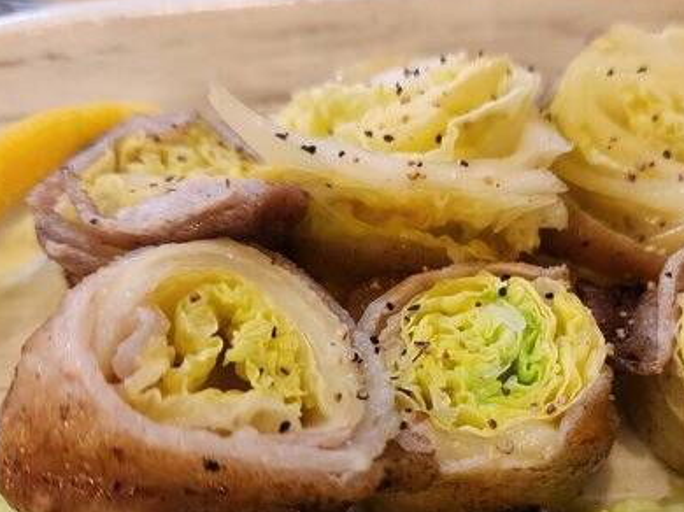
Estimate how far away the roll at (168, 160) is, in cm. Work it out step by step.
Endpoints: (82, 187), (235, 142)
Real size ≈ 3.9 cm
Size in the image = √((235 - 82)² + (187 - 142)²) = 159 px
Focal length ≈ 750 px
Distance from the camera = focal length × real size / size in the image = 750 × 3.9 / 159 = 18.4 cm
